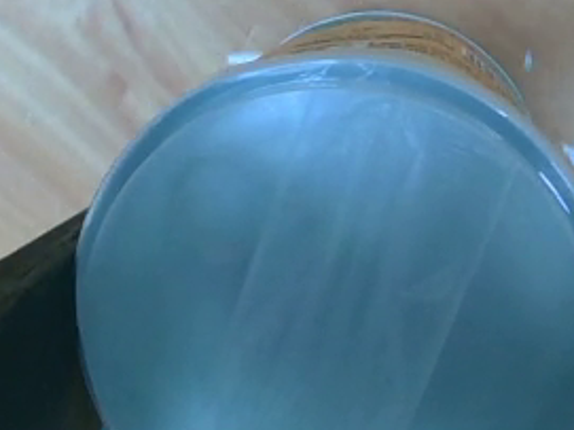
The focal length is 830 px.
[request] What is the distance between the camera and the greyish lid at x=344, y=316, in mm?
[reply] Depth: 105mm.
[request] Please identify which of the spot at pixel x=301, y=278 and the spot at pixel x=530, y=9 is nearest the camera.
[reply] The spot at pixel x=301, y=278 is nearer.
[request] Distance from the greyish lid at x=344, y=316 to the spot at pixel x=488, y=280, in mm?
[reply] About 19mm apart.
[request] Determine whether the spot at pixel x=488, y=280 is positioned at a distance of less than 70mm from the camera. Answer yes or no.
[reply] No
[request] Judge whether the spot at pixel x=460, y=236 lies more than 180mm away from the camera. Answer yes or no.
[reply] No
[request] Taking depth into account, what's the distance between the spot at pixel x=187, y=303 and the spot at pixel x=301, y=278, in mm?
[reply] It comes to 15mm.
